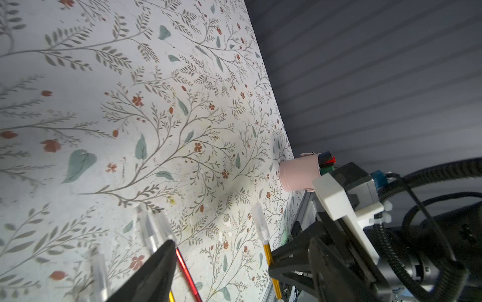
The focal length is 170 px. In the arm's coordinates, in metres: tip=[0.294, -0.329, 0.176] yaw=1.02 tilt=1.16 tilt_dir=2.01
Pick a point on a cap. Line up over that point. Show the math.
Cap: pixel (260, 224)
Going straight down, the gripper lands at: (128, 238)
Error right in the picture ≈ 0.078 m
Error up in the picture ≈ 0.013 m
Picture right, in the arm's axes = (cos(yaw), sin(yaw)) = (cos(1.02), sin(1.02)) = (0.523, 0.852)
Picture up, in the arm's axes = (-sin(yaw), cos(yaw)) = (-0.852, 0.523)
Move = error right × picture right + error up × picture up = 0.078 × (0.523, 0.852) + 0.013 × (-0.852, 0.523) = (0.030, 0.073) m
New position = tip + move = (0.294, -0.329) + (0.030, 0.073) = (0.324, -0.256) m
Distance to move = √(0.030² + 0.073²) = 0.079 m
Lined up before the move (within 0.02 m)? 0.079 ≥ 0.02, so no
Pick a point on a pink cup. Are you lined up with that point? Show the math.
Pink cup: pixel (298, 170)
Going straight down, the gripper lands at: (128, 238)
Error right in the picture ≈ 0.374 m
Error up in the picture ≈ 0.148 m
Picture right, in the arm's axes = (cos(yaw), sin(yaw)) = (cos(1.02), sin(1.02)) = (0.523, 0.852)
Picture up, in the arm's axes = (-sin(yaw), cos(yaw)) = (-0.852, 0.523)
Move = error right × picture right + error up × picture up = 0.374 × (0.523, 0.852) + 0.148 × (-0.852, 0.523) = (0.070, 0.396) m
New position = tip + move = (0.294, -0.329) + (0.070, 0.396) = (0.364, 0.067) m
Distance to move = √(0.070² + 0.396²) = 0.402 m
Lined up (within 0.02 m)? 0.402 ≥ 0.02, so no
